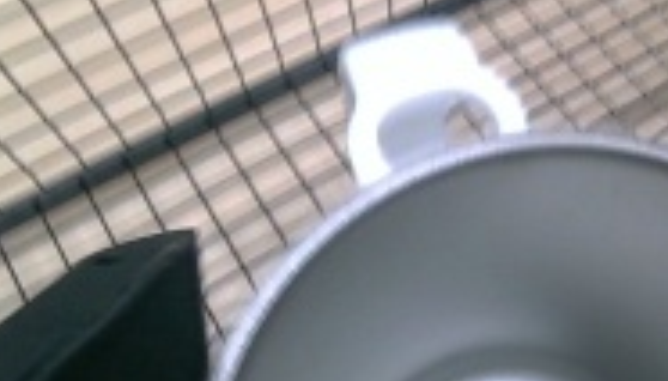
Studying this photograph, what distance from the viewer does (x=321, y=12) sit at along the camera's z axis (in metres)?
0.27

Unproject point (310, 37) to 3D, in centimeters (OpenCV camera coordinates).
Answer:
(-0.6, -4.9, 25.9)

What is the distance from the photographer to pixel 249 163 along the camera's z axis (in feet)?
0.78

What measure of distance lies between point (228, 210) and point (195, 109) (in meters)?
0.04

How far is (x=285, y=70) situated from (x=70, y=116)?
67 millimetres

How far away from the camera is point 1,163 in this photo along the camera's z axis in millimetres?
253

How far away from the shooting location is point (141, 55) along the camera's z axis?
0.27m

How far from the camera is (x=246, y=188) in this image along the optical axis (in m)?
0.23

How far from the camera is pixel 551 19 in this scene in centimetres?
24.8

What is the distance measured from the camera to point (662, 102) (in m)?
0.23

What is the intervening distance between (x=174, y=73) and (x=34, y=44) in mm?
47

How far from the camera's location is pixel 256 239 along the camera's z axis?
0.23 meters

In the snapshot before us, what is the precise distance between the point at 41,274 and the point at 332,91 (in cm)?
9.5

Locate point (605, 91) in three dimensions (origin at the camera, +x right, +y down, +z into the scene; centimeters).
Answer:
(8.4, -3.1, 23.4)

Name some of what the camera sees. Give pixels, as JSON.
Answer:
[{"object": "white plastic handle", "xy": [375, 91]}]
